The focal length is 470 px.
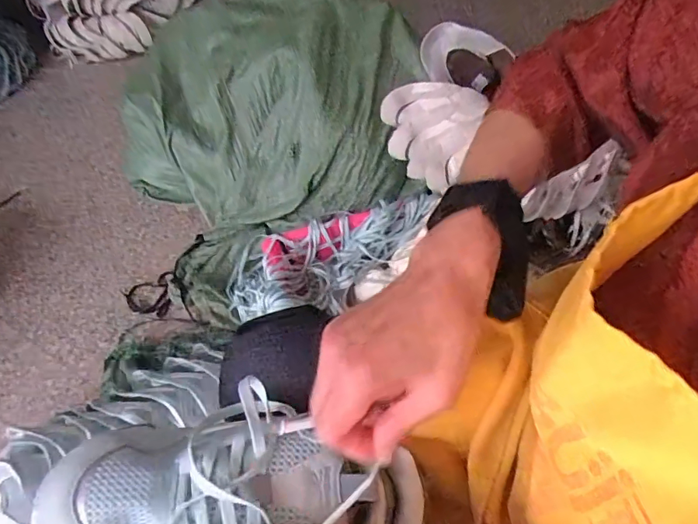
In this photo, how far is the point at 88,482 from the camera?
297mm

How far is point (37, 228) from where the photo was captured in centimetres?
104.3

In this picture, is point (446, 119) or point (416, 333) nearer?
point (416, 333)

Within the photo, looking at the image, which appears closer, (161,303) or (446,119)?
(446,119)

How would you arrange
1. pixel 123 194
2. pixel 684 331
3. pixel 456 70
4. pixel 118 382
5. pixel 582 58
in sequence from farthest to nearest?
pixel 123 194
pixel 456 70
pixel 118 382
pixel 582 58
pixel 684 331

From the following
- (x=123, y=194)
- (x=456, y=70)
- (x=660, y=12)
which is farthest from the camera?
(x=123, y=194)

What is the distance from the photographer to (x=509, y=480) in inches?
12.69

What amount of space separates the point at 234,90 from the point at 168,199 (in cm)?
31.1

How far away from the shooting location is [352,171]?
0.905 meters

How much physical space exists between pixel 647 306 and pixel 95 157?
123.5 centimetres

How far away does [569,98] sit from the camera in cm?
33.0

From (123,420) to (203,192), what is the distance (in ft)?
1.712

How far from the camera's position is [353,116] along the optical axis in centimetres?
88.0

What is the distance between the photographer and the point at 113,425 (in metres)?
0.660

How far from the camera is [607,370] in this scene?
19.0 cm

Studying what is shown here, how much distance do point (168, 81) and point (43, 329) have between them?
1.774 ft

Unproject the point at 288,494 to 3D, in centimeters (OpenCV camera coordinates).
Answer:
(-3.8, 14.7, 29.9)

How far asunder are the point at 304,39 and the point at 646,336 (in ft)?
2.593

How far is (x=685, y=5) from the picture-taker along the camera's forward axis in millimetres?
262

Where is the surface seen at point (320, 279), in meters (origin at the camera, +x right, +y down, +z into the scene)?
(-0.053, 0.031, 0.865)

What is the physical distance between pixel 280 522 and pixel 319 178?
0.695 m

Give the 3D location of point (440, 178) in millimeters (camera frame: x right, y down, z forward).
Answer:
(165, -150, 854)

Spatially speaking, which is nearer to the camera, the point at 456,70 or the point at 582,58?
the point at 582,58
